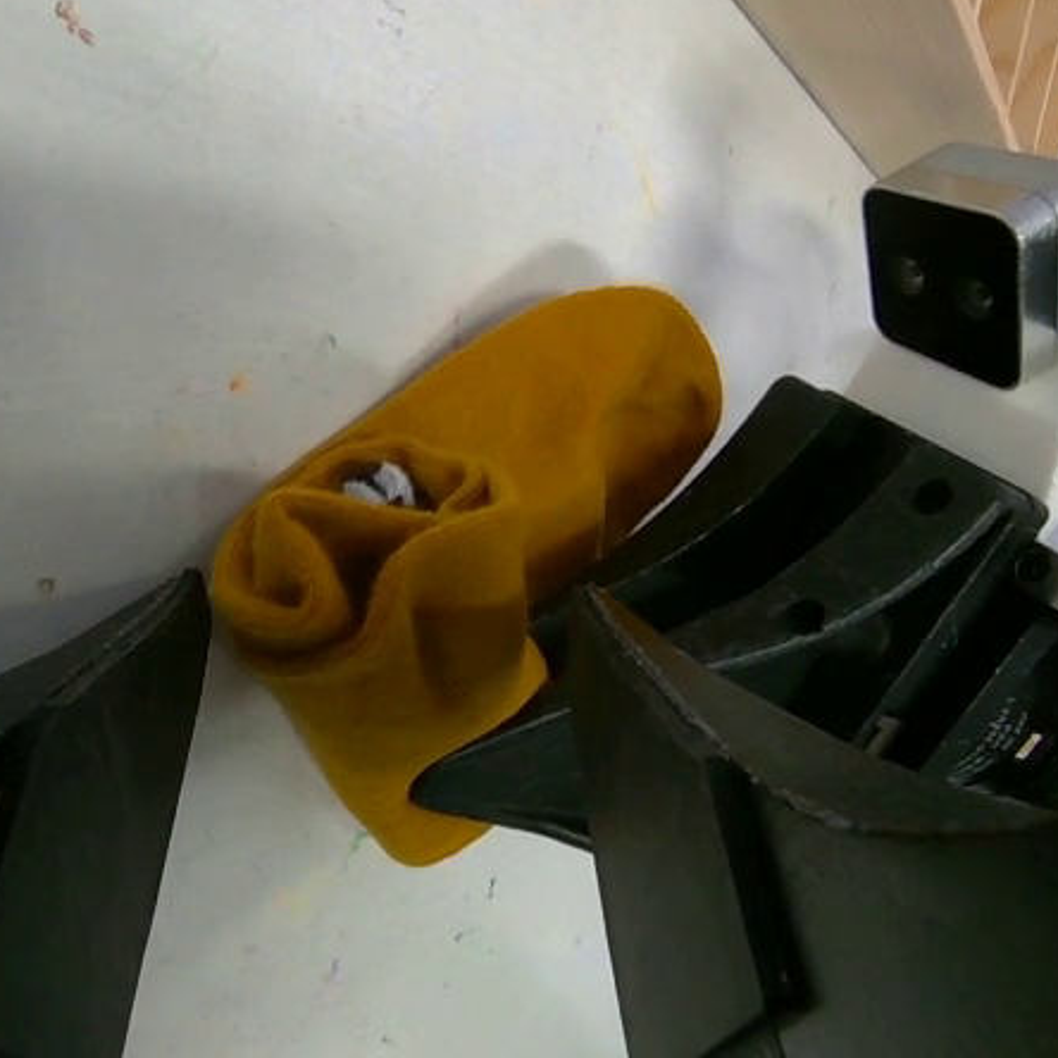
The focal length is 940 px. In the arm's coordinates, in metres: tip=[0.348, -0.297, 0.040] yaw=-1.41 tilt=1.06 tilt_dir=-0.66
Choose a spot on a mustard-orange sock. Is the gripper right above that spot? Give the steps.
Mustard-orange sock: pixel (461, 513)
Spot straight below the gripper: (383, 602)
Offset right in the image ≈ 0.008 m
Offset up in the image ≈ 0.015 m
Image right, in the arm's axes = (cos(yaw), sin(yaw)) = (cos(-1.41), sin(-1.41)) = (0.160, -0.987)
Image up, in the arm's axes = (-sin(yaw), cos(yaw)) = (0.987, 0.160)
Move = offset right × image right + offset up × image up = 0.008 × (0.160, -0.987) + 0.015 × (0.987, 0.160) = (0.016, -0.005) m
Target = tip + move = (0.348, -0.297) + (0.016, -0.005) = (0.364, -0.302) m
Length of the move = √(0.016² + (-0.005)²) = 0.017 m
Lined up (within 0.02 m)? 0.017 < 0.02, so yes
